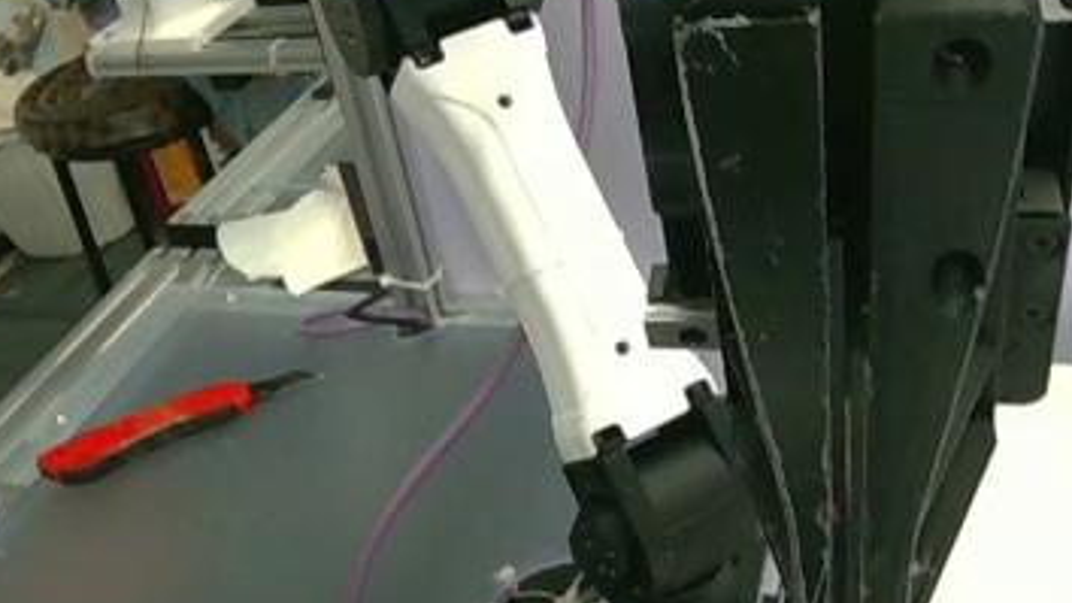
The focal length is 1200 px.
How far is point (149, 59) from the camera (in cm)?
120.3
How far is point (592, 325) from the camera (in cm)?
51.1
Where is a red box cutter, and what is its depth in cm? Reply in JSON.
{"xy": [101, 449], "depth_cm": 74.1}
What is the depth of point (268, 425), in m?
0.785
